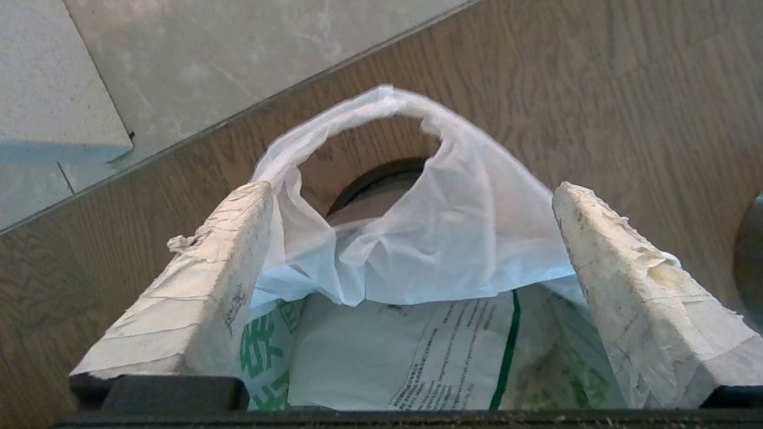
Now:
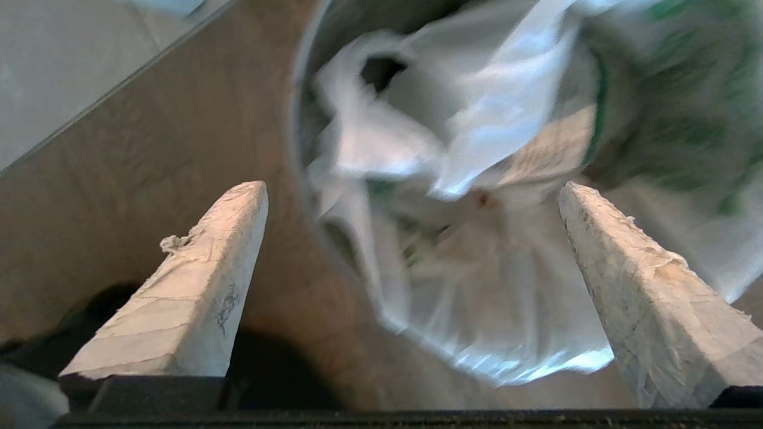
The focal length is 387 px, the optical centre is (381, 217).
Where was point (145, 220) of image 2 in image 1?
[35, 363]
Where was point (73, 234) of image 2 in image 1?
out of view
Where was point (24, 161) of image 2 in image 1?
out of view
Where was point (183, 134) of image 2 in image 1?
[93, 276]
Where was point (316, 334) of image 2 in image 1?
out of view
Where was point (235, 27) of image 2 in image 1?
[160, 177]
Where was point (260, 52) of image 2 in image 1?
[185, 203]
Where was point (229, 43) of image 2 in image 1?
[152, 191]
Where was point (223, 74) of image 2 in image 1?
[143, 220]
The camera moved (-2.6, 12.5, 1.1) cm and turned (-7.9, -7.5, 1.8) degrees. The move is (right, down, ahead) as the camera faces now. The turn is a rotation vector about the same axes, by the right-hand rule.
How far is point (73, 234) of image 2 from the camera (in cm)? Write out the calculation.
Same point in image 1: out of view, so can't triangulate
Estimated depth: about 59.6 cm
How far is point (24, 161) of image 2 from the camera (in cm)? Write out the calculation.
Same point in image 1: out of view, so can't triangulate
Estimated depth: about 57.6 cm
